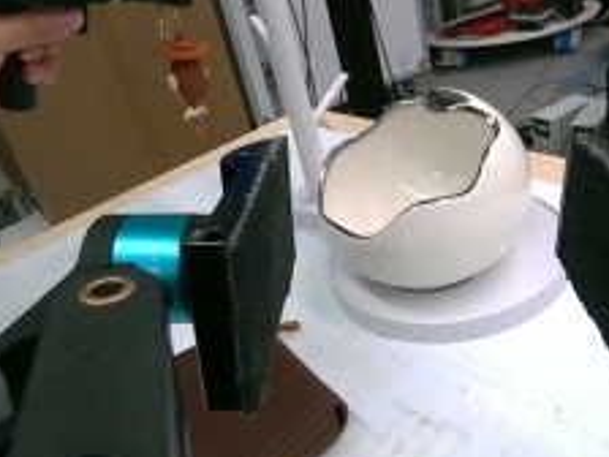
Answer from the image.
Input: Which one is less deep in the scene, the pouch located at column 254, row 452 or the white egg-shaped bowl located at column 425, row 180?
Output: pouch
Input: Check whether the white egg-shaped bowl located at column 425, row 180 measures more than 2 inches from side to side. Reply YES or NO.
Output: YES.
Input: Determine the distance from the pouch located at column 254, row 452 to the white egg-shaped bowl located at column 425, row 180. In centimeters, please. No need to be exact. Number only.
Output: 22
